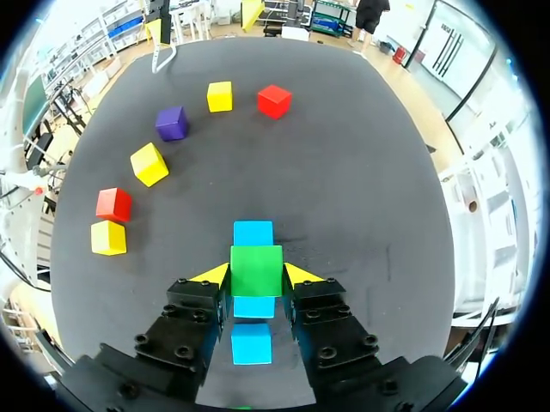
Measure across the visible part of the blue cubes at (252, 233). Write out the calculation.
Physical span ≈ 2.9 cm
Endpoints: (234, 233), (272, 233)
Span in pixels = 272 - 234 = 38 px
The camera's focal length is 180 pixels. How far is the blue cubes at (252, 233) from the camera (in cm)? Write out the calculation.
Distance = focal length * physical span / span in pixels = 180 * 2.9 / 38 = 13.7 cm
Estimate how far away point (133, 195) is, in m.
0.17
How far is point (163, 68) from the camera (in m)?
0.27
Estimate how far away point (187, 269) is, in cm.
15.1
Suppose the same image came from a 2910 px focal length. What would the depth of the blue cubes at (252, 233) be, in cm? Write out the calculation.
Distance = focal length * physical span / span in pixels = 2910 * 2.9 / 38 = 222.1 cm
